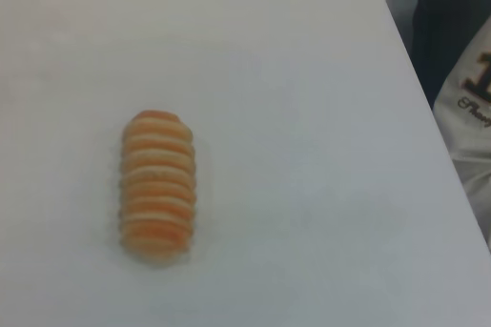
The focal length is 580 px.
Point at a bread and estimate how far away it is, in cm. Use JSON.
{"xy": [157, 167], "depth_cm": 47.4}
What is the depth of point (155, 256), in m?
0.467
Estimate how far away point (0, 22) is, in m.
0.614
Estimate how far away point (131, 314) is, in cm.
45.2
